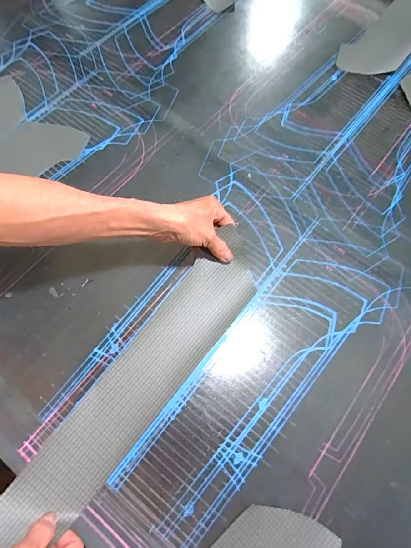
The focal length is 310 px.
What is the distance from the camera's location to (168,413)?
38.2 cm

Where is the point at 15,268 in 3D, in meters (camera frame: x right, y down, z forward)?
(-0.275, -0.007, 0.435)

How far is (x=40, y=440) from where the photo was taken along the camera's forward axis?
35.3 cm

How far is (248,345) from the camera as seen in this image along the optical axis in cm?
43.0

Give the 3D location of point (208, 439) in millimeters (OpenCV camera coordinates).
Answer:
(2, 206, 377)

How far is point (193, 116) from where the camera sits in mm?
568

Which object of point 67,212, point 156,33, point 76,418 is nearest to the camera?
point 67,212

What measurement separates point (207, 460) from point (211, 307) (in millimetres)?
193

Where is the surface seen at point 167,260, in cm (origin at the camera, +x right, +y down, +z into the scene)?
(-5.9, -1.7, 46.2)

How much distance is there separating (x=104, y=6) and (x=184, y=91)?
0.272 m

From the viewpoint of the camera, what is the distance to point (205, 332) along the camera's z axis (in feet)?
1.405

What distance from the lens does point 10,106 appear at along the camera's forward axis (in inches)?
21.28

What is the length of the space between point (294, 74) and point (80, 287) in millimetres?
551

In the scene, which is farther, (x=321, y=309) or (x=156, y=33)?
(x=156, y=33)

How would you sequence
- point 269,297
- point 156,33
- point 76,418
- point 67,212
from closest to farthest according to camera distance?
point 67,212 → point 76,418 → point 269,297 → point 156,33

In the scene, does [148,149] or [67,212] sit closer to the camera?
[67,212]

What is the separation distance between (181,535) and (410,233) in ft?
1.736

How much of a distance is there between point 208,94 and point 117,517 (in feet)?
2.164

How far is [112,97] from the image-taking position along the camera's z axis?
1.875 ft

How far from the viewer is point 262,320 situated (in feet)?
1.460

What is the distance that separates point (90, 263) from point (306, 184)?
1.200ft

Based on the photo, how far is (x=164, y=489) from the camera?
13.79 inches

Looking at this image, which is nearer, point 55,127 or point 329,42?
point 55,127
